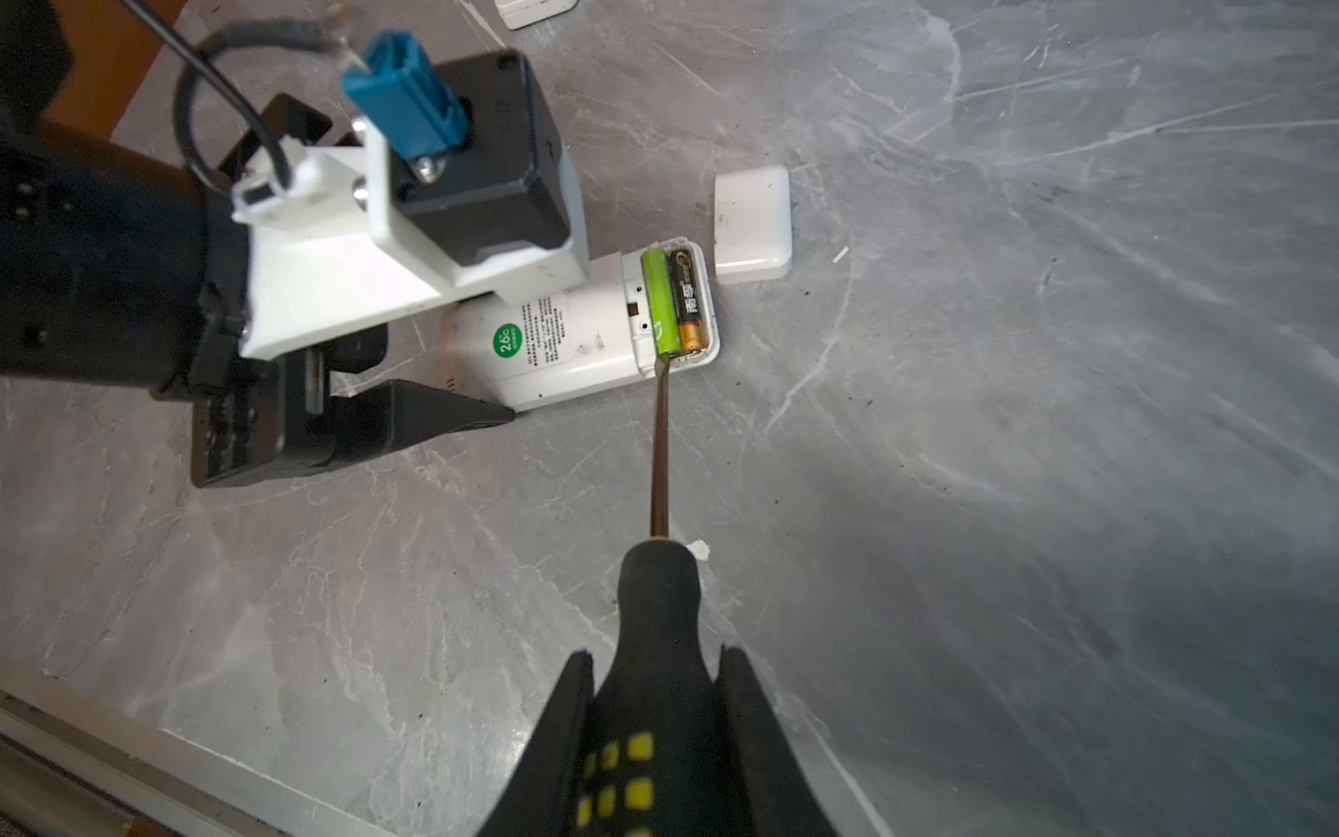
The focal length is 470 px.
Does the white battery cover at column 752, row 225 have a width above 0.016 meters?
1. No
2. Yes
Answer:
2.
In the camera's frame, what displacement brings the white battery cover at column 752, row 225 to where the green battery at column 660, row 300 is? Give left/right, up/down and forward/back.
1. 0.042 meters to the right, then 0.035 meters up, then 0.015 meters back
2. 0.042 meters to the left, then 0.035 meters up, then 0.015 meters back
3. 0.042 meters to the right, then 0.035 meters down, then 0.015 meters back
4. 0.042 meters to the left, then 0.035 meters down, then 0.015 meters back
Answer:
4.
